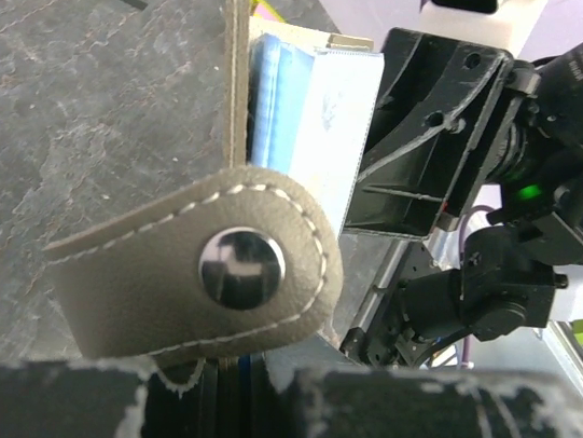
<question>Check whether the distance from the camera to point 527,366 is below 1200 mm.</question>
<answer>yes</answer>
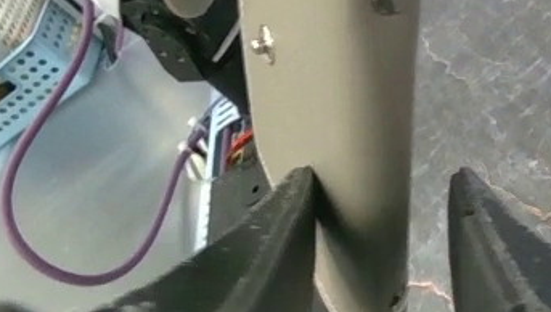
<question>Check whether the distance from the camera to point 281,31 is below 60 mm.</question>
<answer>no</answer>
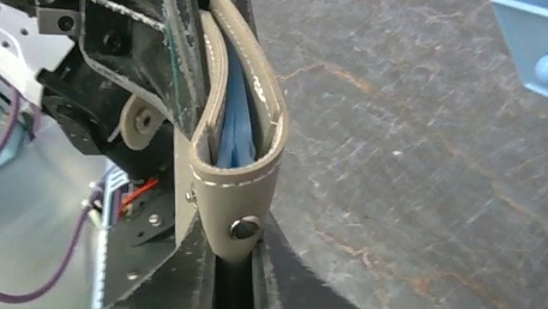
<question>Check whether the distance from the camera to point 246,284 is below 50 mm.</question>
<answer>no</answer>
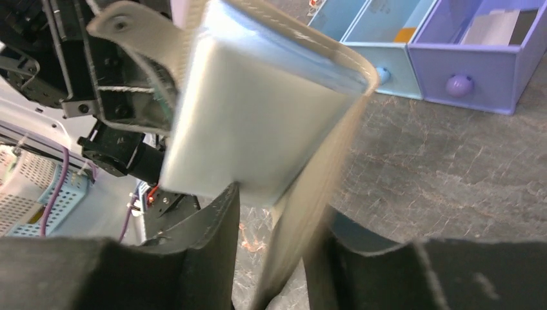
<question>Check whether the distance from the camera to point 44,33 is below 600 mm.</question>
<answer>yes</answer>
